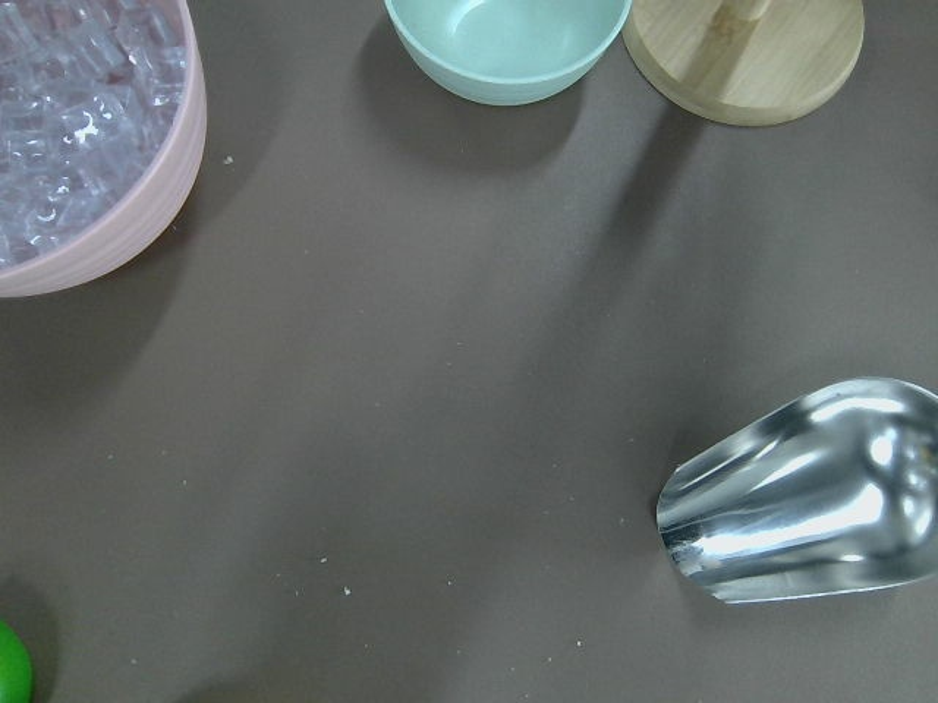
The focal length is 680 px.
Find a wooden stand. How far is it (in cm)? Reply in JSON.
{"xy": [740, 62], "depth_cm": 40.4}
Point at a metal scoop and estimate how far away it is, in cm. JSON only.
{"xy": [809, 504], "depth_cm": 33.8}
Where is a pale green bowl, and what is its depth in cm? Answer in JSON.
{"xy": [496, 51], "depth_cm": 40.5}
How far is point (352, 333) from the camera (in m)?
0.371
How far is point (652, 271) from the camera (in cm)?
38.3
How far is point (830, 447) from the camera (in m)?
0.341
